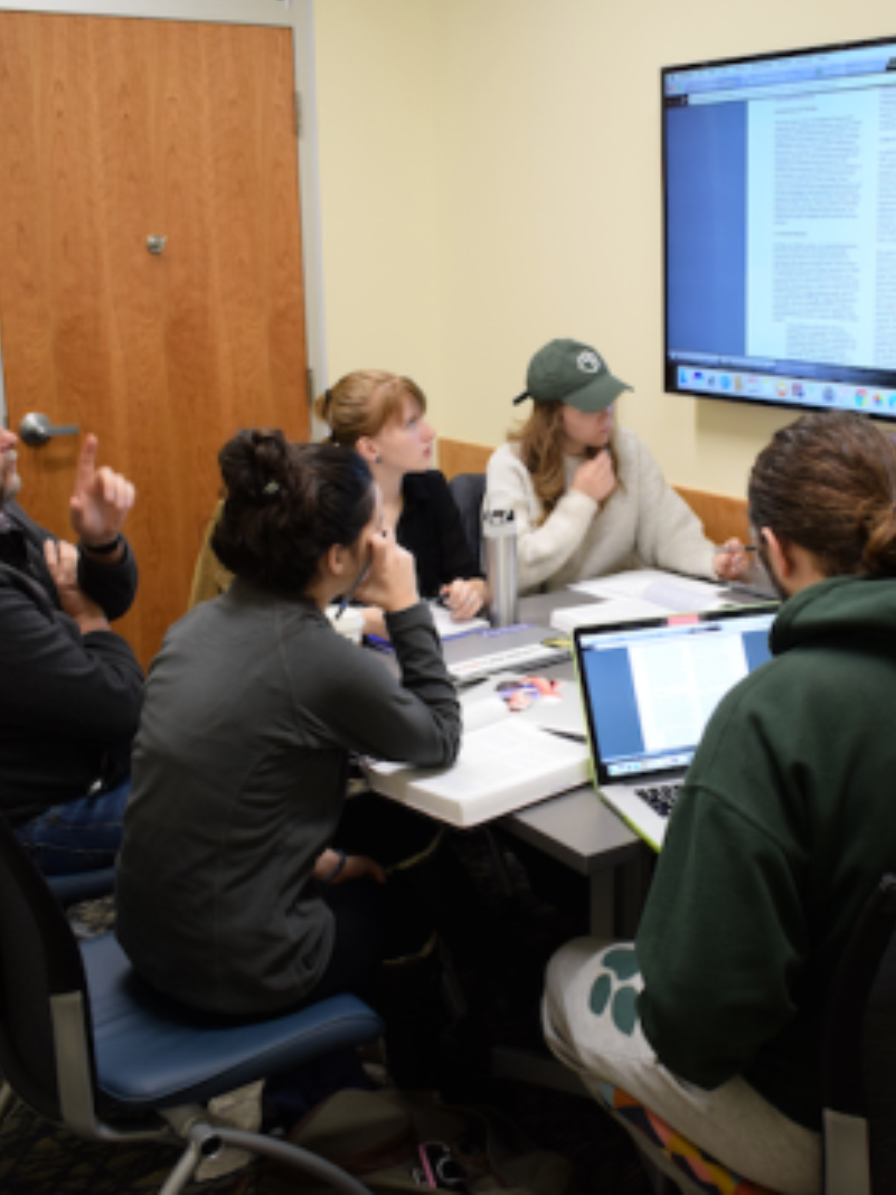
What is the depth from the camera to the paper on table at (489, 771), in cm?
194.2
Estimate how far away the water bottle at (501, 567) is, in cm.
266.0
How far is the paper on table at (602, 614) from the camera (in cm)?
277.3
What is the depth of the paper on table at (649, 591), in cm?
296.7
